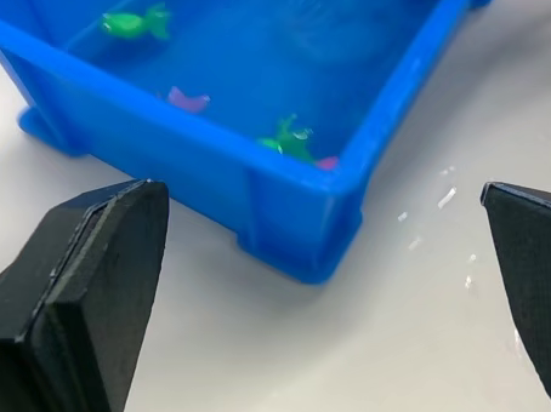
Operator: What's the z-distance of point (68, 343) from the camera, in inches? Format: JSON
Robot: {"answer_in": 2.4}
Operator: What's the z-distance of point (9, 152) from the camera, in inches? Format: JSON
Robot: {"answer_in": 10.5}
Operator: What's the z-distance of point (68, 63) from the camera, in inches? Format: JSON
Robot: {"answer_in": 7.2}
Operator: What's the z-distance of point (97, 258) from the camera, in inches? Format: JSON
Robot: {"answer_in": 2.5}
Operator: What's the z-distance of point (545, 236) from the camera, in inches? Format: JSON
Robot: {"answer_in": 3.0}
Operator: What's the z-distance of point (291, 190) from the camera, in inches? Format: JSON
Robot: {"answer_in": 6.6}
